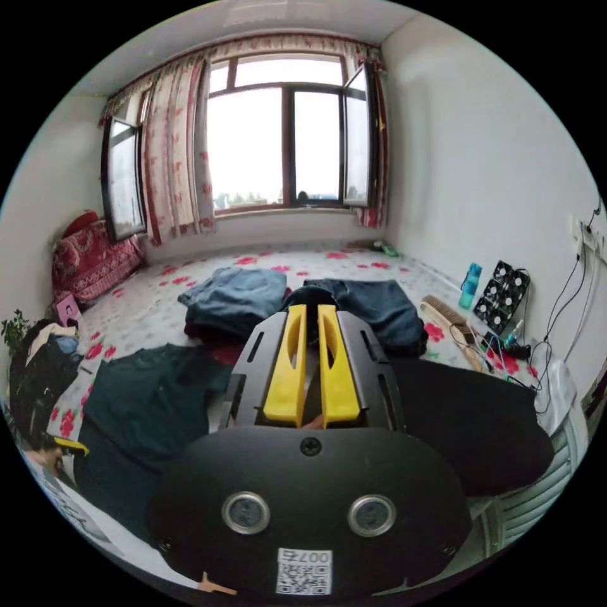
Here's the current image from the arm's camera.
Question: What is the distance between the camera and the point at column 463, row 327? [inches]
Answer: 22.4 in

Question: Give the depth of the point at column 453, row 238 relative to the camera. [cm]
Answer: 87.2 cm

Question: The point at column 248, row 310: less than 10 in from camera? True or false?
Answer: false

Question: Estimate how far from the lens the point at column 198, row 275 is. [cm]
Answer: 112.6 cm

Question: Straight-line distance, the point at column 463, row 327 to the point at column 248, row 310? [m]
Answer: 0.828 m

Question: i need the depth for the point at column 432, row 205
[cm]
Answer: 94.4 cm

